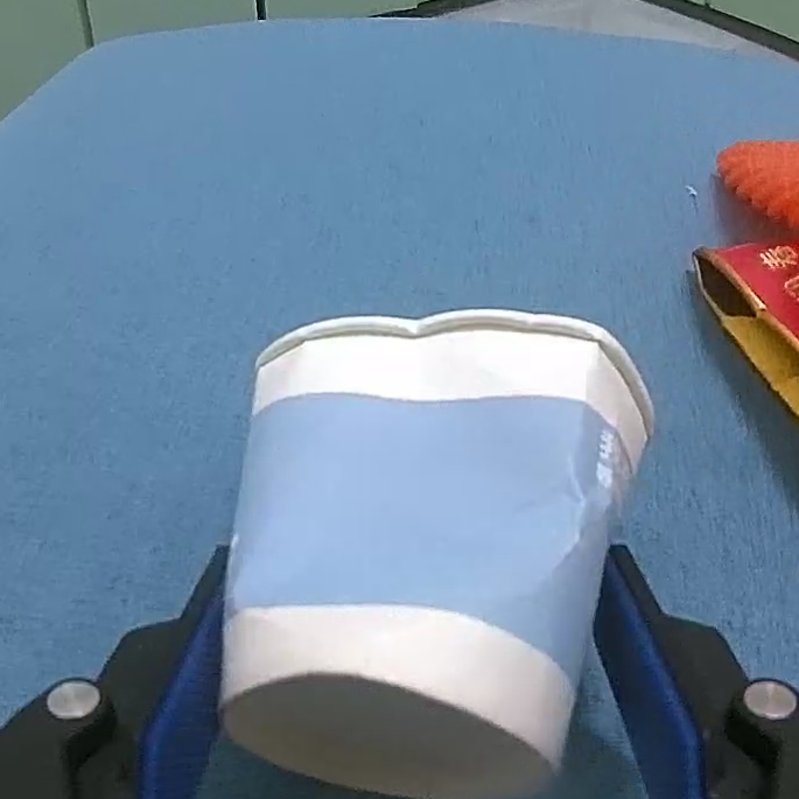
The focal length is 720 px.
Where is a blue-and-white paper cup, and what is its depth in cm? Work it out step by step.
Location: (434, 472)
Edges: (237, 521), (601, 573)
Span in pixels = sqrt((601 - 237)**2 + (573 - 521)**2) = 368 px
Actual span ~ 5.4 cm
Depth = focal length * actual span / span in pixels = 720 * 5.4 / 368 = 10.6 cm
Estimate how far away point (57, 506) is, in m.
0.150
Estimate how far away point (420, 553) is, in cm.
9.2
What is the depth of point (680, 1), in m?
2.087
